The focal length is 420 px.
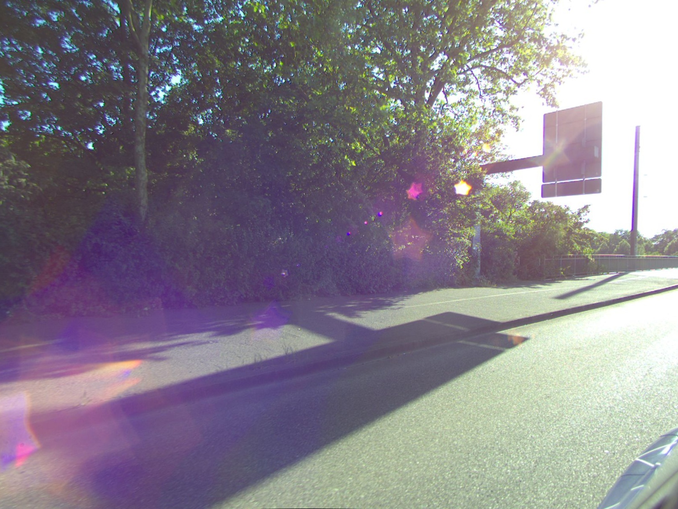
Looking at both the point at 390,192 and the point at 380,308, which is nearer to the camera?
the point at 380,308

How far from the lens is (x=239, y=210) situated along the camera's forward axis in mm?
8958

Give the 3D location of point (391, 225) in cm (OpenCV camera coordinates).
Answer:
(187, -100, 1528)

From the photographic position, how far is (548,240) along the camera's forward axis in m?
21.8

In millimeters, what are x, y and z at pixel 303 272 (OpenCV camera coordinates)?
(-901, 432, 10577)

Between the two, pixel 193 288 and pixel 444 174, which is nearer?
pixel 193 288

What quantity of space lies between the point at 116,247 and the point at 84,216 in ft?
5.75

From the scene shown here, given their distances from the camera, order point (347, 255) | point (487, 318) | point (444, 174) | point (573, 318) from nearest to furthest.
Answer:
point (487, 318) → point (573, 318) → point (347, 255) → point (444, 174)

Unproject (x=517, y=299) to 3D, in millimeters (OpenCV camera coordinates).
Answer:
(4895, 1184, 11957)

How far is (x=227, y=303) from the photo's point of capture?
29.8 feet

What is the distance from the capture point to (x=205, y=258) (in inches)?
365

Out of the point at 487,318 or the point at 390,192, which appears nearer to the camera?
the point at 487,318

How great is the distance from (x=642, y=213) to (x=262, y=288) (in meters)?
36.6

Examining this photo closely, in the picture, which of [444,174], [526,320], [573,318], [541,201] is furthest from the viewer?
[541,201]

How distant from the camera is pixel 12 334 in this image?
5743 millimetres

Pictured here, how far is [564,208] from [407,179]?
1280 cm

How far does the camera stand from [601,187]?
14.9 m

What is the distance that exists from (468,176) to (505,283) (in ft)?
14.5

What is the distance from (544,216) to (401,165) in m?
12.7

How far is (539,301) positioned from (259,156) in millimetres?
8162

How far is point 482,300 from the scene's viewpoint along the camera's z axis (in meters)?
11.4

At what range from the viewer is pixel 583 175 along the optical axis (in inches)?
603

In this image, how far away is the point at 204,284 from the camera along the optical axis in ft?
29.0
